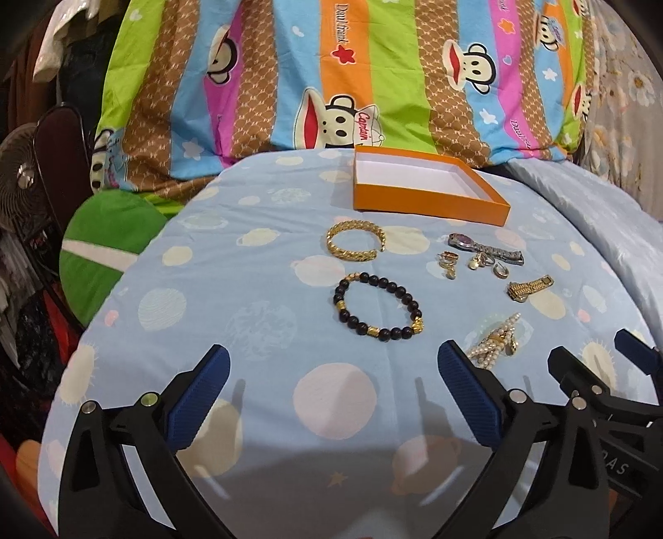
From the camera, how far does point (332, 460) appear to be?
106mm

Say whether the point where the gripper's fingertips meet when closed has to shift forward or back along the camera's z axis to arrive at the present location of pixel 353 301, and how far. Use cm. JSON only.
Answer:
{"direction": "forward", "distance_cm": 6.0}

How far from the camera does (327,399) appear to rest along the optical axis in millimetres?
133

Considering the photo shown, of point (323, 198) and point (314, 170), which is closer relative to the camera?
point (323, 198)

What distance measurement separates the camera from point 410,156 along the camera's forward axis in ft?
1.399

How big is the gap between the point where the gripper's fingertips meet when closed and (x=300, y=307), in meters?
0.059

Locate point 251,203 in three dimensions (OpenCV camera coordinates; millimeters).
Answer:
(-102, -85, 309)

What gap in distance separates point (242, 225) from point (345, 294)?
0.486ft

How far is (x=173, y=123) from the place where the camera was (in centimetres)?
43.4

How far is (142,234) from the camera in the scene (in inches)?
15.16

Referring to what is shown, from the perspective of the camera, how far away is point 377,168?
16.19 inches

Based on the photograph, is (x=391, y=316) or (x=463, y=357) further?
(x=391, y=316)

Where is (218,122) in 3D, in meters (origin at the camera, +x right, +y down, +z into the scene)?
(-0.294, -0.382, 0.539)

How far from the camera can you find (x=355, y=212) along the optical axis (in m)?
0.289

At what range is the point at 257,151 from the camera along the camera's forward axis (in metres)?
0.550

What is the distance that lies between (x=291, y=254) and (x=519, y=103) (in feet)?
2.966

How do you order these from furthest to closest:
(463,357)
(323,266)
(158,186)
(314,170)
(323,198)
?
1. (158,186)
2. (314,170)
3. (323,198)
4. (323,266)
5. (463,357)

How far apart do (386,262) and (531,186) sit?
0.502 meters

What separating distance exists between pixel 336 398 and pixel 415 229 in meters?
0.197

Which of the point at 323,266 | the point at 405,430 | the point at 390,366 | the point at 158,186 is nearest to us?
the point at 405,430

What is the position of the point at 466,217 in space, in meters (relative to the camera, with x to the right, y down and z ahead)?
(0.168, -0.065, 0.282)

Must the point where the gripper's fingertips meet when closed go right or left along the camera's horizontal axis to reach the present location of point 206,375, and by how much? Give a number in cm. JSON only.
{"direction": "left", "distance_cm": 4.8}

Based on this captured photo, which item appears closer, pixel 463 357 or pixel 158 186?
pixel 463 357

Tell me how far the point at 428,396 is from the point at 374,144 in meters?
0.558

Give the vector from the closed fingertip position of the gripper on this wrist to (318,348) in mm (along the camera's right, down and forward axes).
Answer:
(-8, 16, 29)

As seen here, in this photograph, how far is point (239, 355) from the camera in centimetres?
15.2

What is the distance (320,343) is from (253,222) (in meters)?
0.169
